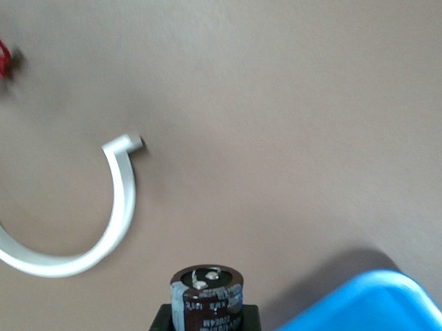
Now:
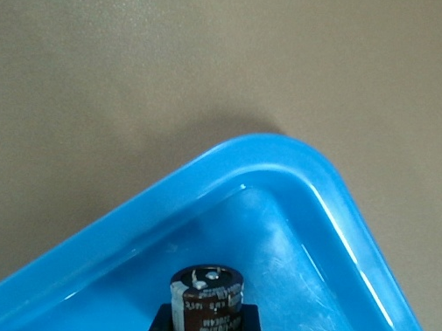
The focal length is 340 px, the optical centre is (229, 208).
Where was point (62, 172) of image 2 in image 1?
[274, 284]
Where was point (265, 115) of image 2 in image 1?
[375, 247]
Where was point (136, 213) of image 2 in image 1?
[323, 310]
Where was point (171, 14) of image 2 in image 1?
[322, 208]
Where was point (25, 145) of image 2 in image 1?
[256, 274]
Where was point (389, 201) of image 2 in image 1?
out of view
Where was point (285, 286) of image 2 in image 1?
out of view
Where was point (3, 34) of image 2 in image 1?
[245, 228]
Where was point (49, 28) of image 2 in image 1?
[265, 222]
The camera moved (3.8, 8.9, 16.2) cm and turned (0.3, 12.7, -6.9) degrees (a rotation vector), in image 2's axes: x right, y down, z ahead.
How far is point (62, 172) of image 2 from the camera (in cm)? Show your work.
Match in image 1: (274, 284)
Lens distortion: small
Without the rotation = (274, 284) rotated by (-0.3, -12.7, 6.9) degrees = (189, 286)
Disparity in x = 189 - 62 = 127 px
Pixels from centre = 189 - 229 = -40 px
Depth = (focal length · move right - pixels from centre · move ahead) / disparity = (340 · 3.8 - (-40) · 16.2) / 127 = (1292 - (-648)) / 127 = 1940 / 127 = 15.3 cm
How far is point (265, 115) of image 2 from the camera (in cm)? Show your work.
Match in image 1: (375, 247)
Lens distortion: small
Without the rotation = (375, 247) rotated by (-0.3, -12.7, 6.9) degrees = (287, 258)
Disparity in y = 258 - 115 = 143 px
Pixels from centre = 258 - 208 = 50 px
Depth = (focal length · move down - pixels from centre · move ahead) / disparity = (340 · 8.9 - 50 · 16.2) / 143 = (3026 - 810) / 143 = 2216 / 143 = 15.5 cm
